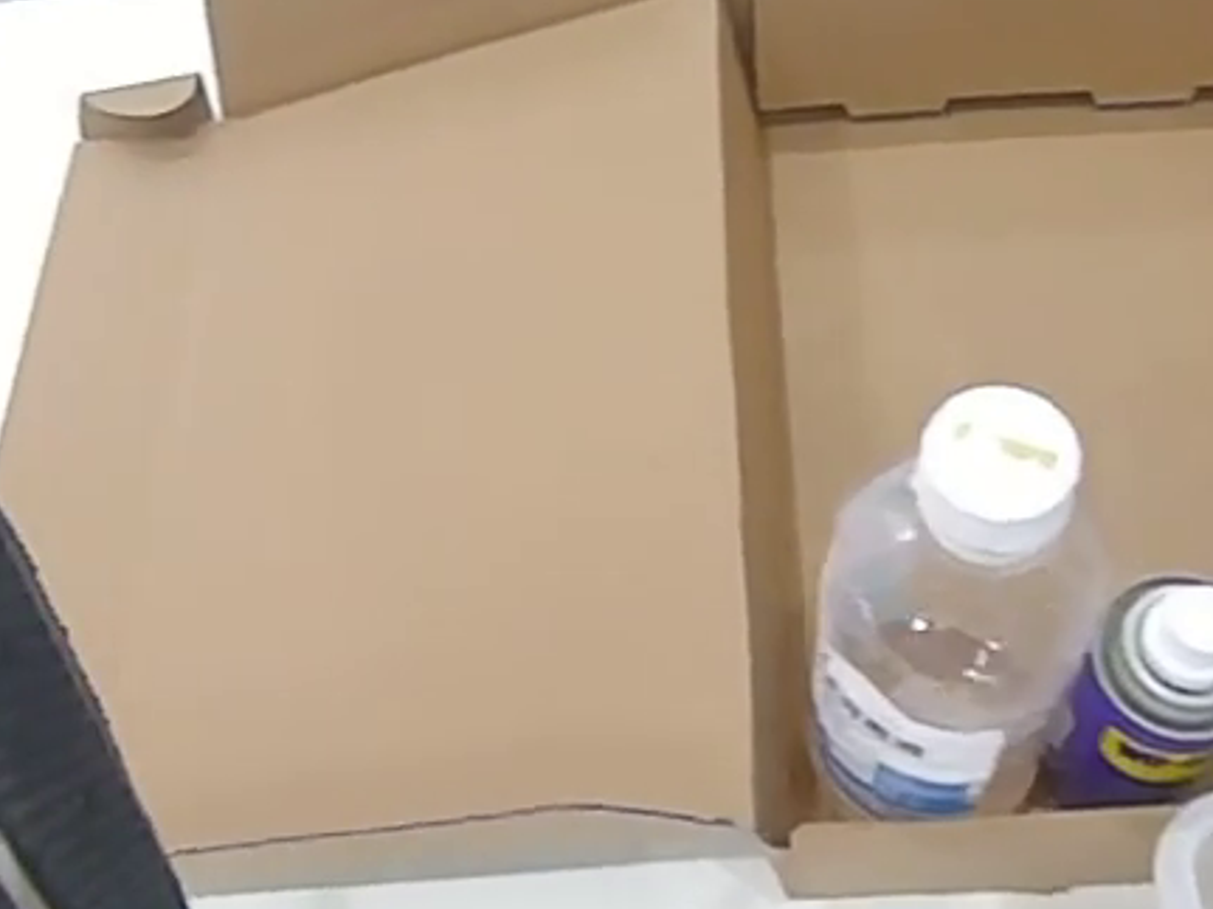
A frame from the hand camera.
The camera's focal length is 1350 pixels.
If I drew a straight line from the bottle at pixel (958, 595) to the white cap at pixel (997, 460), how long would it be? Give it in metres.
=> Approximately 0.035 m.
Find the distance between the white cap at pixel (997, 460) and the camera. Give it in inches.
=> Approximately 10.0 in.
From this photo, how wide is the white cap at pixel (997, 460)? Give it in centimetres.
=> Approximately 3.0 cm.
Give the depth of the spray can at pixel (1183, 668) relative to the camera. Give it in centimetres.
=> Approximately 31.4 cm.
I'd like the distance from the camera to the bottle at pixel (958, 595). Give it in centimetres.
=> Approximately 27.6 cm.
